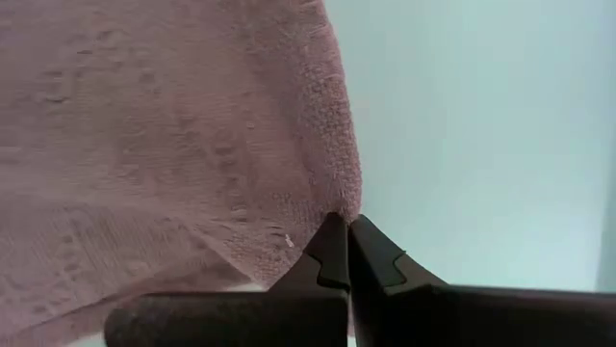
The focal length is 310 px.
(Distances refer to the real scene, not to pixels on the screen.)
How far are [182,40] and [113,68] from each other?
29mm

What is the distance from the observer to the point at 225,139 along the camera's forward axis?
5.19 inches

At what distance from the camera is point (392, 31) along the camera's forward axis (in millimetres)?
168

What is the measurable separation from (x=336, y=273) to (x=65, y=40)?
13.3 centimetres

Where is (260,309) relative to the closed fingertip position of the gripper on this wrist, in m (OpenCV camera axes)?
(-0.016, -0.004, -0.075)

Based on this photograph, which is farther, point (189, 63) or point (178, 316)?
point (189, 63)

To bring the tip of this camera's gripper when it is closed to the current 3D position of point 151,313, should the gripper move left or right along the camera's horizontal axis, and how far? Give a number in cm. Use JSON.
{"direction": "left", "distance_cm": 2.8}

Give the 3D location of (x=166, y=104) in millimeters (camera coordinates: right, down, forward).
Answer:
(-58, -29, 126)

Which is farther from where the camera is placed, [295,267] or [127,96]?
[127,96]

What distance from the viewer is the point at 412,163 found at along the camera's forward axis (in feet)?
0.602

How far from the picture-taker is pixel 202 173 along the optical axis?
0.436ft

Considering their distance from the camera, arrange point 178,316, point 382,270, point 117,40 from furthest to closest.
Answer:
point 117,40 > point 382,270 > point 178,316

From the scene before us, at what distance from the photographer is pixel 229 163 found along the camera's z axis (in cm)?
13.3

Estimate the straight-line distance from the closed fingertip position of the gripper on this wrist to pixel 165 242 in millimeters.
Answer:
77

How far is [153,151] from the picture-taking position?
128mm

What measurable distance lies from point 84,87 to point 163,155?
3.9cm

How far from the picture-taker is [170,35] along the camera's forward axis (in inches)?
4.88

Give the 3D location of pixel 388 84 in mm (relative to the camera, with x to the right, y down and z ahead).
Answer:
(45, -50, 172)

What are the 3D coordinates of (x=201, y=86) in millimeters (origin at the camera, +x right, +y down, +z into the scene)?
(-44, -36, 128)

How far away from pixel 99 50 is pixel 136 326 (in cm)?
12.4

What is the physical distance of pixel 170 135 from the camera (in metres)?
0.128

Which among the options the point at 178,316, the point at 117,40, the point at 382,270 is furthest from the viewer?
the point at 117,40

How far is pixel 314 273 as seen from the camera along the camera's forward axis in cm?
6.4

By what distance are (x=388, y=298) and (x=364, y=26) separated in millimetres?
148

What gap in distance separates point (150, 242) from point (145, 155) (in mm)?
38
